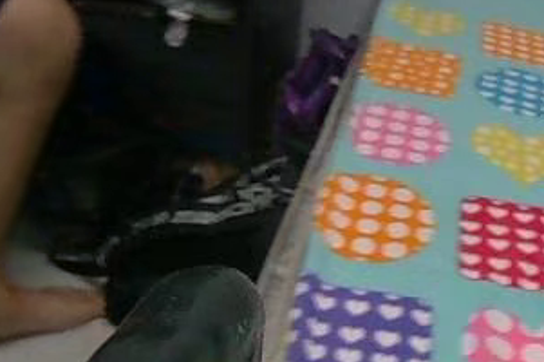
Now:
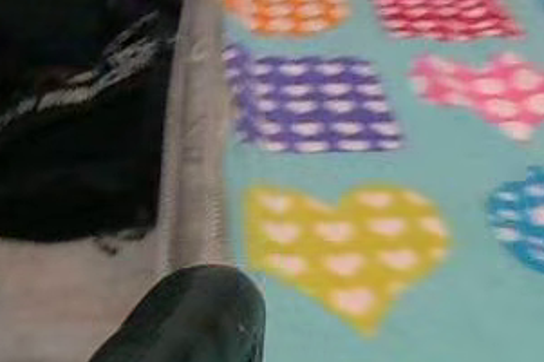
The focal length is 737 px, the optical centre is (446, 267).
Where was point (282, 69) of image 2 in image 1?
[346, 305]
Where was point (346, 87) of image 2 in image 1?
[397, 338]
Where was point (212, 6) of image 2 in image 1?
[310, 213]
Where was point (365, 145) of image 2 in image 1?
out of view
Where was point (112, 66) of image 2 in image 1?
[240, 199]
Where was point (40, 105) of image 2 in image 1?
[173, 220]
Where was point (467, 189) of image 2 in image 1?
out of view
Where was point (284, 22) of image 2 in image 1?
[368, 243]
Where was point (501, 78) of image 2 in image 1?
out of view
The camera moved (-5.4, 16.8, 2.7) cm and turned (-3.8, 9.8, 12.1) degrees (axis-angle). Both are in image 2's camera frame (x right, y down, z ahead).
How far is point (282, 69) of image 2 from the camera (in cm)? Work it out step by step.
Same point in image 1: (346, 305)
Lens distortion: small
Corrected for the turn = (346, 305) rotated by (3.8, -9.8, -12.1) degrees = (220, 291)
Disparity in y = 291 - 69 = 222 px
Pixels from centre = 291 - 267 = 24 px
Depth = (focal length · move down - pixels from centre · move ahead) / disparity = (737 · 16.8 - 24 · 2.7) / 222 = (12381.6 - 64.8) / 222 = 12316.8 / 222 = 55.5 cm
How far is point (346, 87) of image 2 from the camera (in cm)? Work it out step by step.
Same point in image 1: (397, 338)
Lens distortion: small
Corrected for the turn = (397, 338) rotated by (3.8, -9.8, -12.1) degrees = (280, 313)
Disparity in y = 313 - 87 = 226 px
Pixels from centre = 313 - 267 = 46 px
Depth = (focal length · move down - pixels from centre · move ahead) / disparity = (737 · 16.8 - 46 · 2.7) / 226 = (12381.6 - 124.2) / 226 = 12257.4 / 226 = 54.2 cm
